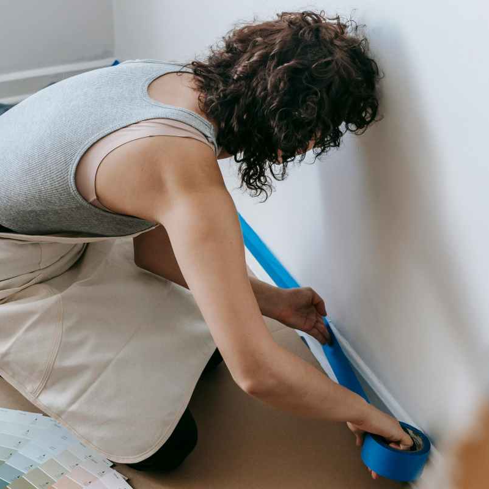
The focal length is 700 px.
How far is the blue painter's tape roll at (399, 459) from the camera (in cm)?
140.3
